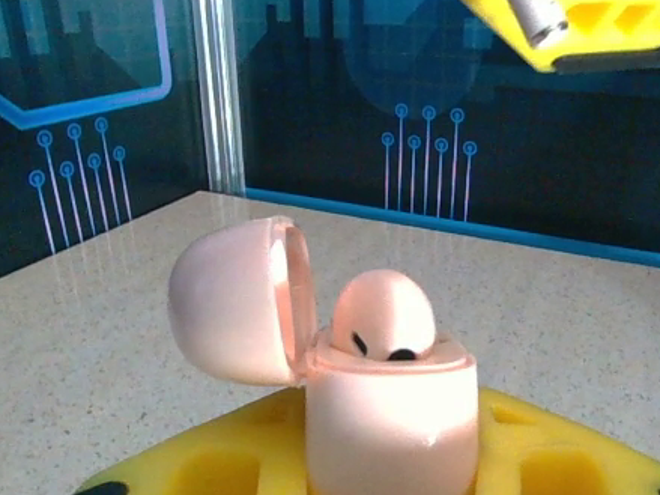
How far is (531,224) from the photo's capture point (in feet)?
2.281

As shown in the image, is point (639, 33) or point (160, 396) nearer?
point (639, 33)

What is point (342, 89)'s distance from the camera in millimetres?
755

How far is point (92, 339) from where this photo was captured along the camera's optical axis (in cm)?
50.8

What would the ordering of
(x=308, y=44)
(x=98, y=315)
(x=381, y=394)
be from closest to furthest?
(x=381, y=394)
(x=98, y=315)
(x=308, y=44)

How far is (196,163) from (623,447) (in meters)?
0.826

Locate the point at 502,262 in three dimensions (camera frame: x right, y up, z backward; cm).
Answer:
(18.3, -1.6, -60.8)

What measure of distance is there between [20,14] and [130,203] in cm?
24.8

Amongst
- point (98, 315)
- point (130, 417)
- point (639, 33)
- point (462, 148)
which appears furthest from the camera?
point (462, 148)

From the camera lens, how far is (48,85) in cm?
62.9

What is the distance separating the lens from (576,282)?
0.563m

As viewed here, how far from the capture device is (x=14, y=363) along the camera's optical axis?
47.9 cm

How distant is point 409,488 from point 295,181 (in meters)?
0.798

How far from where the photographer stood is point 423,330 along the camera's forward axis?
0.219 ft

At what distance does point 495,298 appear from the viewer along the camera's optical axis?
0.543 metres

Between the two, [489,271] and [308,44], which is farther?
[308,44]

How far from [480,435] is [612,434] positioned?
36.1 centimetres

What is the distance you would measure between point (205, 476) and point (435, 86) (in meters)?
0.676

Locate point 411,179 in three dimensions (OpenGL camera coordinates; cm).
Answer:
(10.6, 8.8, -75.4)

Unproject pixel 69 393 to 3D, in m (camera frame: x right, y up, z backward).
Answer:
(-0.185, -0.104, -0.443)

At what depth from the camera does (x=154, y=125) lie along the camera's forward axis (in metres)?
0.765

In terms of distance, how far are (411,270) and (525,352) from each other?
17.0 centimetres

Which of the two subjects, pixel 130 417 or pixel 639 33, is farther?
pixel 130 417
